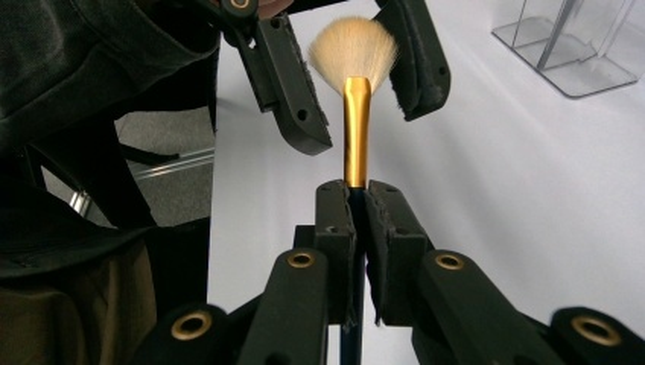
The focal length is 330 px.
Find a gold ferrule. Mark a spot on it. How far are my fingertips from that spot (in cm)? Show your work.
Where the fingertips would meet: at (348, 208), depth ≈ 11.2 cm
Gold ferrule: at (353, 130), depth ≈ 9.3 cm
Ahead = object depth − fingertip depth = 9.3 − 11.2 = -1.9 cm
Right of the fingertips ≈ 0.0 cm
Down from the fingertips ≈ -2.3 cm
Distance = √(ahead² + right² + down²) = √((-1.9)² + 0.0² + (-2.3)²) = 3.0 cm
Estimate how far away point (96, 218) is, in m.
1.056
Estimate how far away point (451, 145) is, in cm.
25.7
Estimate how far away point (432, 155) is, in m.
0.254
